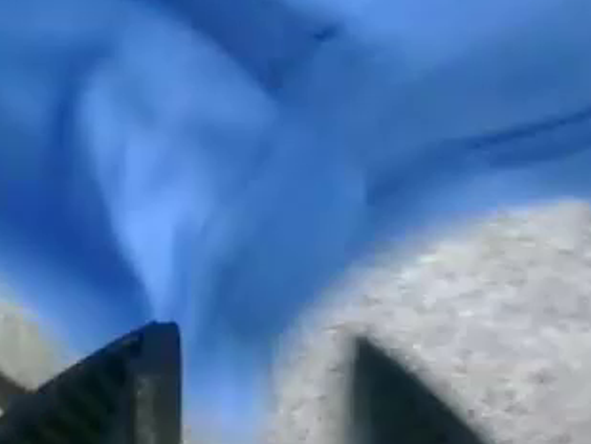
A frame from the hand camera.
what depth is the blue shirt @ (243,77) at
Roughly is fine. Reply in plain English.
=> Roughly 16cm.
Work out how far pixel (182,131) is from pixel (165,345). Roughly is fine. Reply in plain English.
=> Approximately 5cm.
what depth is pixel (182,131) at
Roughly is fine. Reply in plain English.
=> I'd say 16cm.
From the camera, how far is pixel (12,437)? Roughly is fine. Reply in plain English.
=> It's about 10cm away.
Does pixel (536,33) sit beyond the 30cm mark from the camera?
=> No.
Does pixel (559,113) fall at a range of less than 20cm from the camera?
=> Yes.
